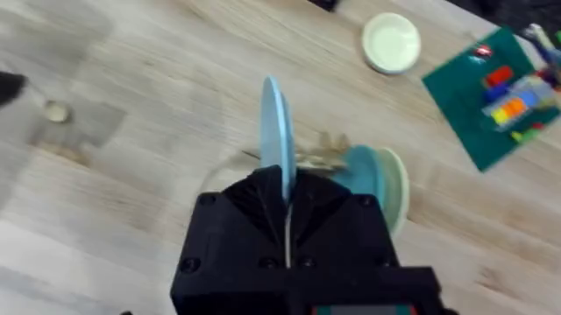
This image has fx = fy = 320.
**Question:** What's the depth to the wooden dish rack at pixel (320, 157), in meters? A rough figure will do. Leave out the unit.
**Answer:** 0.41

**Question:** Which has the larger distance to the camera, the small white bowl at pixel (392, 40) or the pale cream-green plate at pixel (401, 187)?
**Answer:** small white bowl

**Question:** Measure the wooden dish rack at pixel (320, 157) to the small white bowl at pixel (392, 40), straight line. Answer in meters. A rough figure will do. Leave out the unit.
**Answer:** 0.19

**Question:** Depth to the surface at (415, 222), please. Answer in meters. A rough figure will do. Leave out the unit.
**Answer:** 0.44

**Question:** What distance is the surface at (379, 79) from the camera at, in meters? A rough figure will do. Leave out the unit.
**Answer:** 0.44

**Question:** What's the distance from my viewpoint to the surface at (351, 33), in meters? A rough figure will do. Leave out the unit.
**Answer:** 0.44

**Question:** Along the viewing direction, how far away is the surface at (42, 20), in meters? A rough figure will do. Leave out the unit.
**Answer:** 0.39

